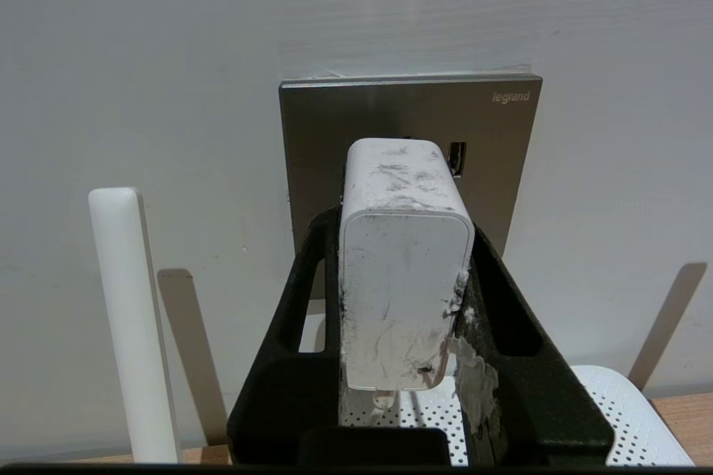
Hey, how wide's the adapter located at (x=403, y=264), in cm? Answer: 3.1 cm
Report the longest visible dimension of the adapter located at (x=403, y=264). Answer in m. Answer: 0.073 m
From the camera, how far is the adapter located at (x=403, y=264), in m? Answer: 0.102 m
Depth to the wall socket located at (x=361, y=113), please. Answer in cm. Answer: 14.6 cm
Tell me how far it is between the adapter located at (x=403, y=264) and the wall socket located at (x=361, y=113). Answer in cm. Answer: 6.7 cm
